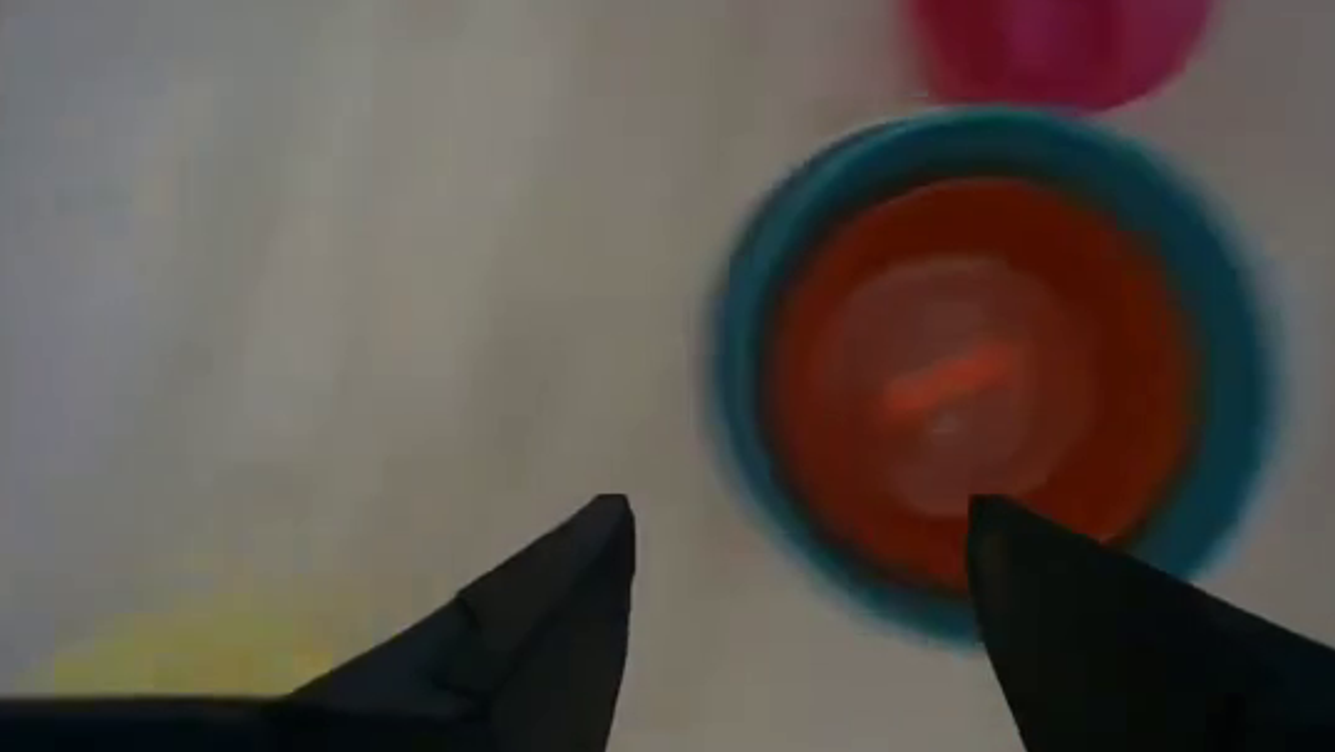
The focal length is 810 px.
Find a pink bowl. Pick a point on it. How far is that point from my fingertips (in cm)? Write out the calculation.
Where the fingertips would meet: pixel (810, 533), depth ~ 11.0 cm
Pink bowl: pixel (1058, 21), depth ~ 33.6 cm
Forward = object depth - fingertip depth = 33.6 - 11.0 = 22.6 cm
Right of the fingertips ~ 12.6 cm
Down from the fingertips ~ -17.6 cm
Total distance = sqrt(forward**2 + right**2 + down**2) = sqrt(22.6**2 + 12.6**2 + (-17.6)**2) = 31.3 cm
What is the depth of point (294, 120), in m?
0.329
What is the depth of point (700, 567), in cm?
32.2
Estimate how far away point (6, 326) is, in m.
0.322
